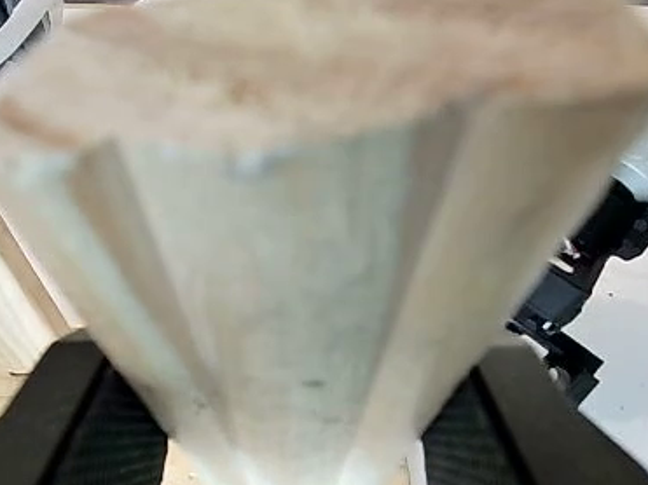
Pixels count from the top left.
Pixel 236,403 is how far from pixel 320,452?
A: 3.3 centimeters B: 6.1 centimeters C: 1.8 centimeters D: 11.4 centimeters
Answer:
C
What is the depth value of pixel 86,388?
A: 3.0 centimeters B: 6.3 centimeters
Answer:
B
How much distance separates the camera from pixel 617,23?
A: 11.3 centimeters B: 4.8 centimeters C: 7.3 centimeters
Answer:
B
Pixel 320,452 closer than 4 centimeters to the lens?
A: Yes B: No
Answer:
B
